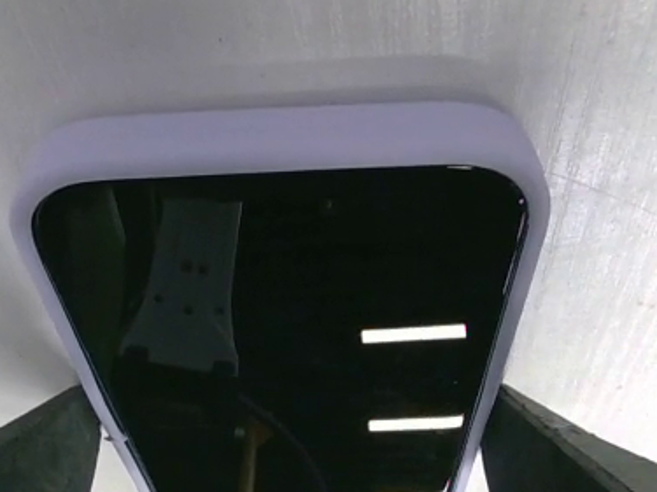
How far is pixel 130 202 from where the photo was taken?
9.3 cm

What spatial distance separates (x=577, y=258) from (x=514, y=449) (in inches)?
1.48

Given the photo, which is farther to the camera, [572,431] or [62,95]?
[572,431]

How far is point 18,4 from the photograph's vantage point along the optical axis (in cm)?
7.8

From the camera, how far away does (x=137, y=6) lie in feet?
0.26

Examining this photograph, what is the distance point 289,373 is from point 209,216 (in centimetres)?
3.9

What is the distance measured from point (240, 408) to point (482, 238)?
0.06 m

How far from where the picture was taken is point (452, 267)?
104 mm

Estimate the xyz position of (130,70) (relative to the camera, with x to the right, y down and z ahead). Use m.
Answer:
(-0.024, -0.021, 0.085)

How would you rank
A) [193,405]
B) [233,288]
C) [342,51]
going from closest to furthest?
[342,51] → [233,288] → [193,405]

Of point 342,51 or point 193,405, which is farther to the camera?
point 193,405

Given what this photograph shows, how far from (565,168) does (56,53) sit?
0.224 ft

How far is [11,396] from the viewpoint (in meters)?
0.14

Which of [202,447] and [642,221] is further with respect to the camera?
[202,447]

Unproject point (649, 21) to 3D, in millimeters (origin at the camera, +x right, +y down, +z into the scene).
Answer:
(37, -26, 84)

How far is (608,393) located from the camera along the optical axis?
0.14 m

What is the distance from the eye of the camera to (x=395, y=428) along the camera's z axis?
0.445ft

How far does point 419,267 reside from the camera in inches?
4.08

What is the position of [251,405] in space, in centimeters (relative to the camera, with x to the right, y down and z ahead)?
(-1.5, 3.0, 12.9)

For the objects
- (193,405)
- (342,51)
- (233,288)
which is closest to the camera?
(342,51)

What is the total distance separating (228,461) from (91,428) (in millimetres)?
29

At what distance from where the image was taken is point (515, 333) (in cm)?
12.6

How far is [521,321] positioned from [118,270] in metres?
0.07
